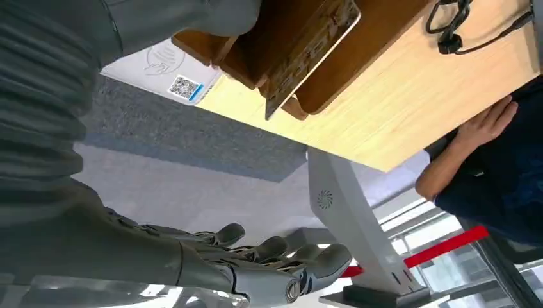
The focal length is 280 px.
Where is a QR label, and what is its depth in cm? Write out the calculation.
Position in the image: (186, 88)
Endpoints: (173, 83), (197, 93)
Size in the image = sqrt((197 - 173)**2 + (93 - 83)**2) = 26 px
Actual size ~ 2.3 cm
Distance from the camera = focal length * actual size / size in the image = 280 * 2.3 / 26 = 24.8 cm
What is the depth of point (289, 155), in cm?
190.0
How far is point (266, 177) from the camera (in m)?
2.066
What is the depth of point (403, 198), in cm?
297.1
